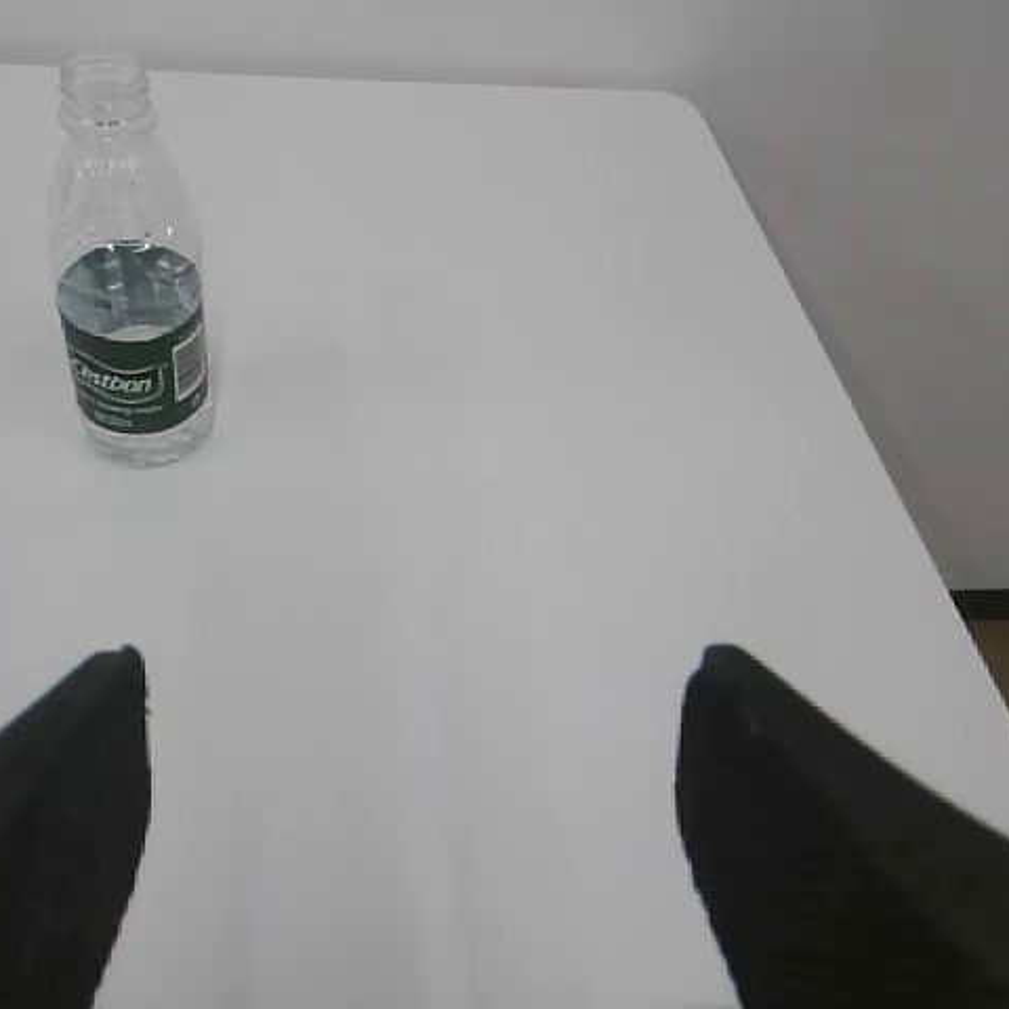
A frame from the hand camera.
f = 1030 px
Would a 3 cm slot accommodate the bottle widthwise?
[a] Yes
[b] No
b
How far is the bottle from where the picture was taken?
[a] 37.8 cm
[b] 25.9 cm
a
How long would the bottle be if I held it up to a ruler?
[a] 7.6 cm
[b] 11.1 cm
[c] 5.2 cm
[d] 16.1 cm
d
